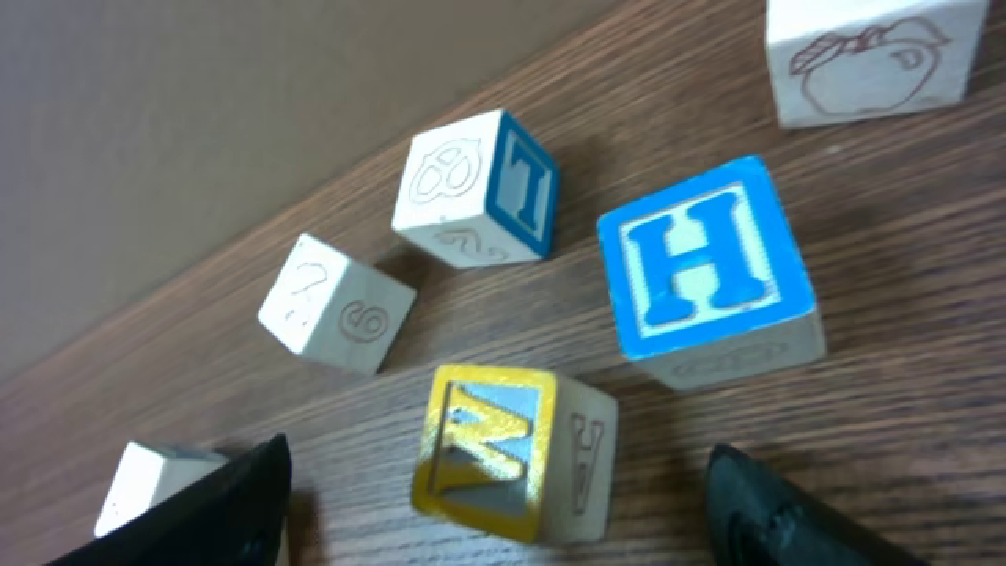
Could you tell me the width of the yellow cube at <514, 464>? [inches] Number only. 1.7
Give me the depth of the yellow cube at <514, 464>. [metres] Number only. 0.096
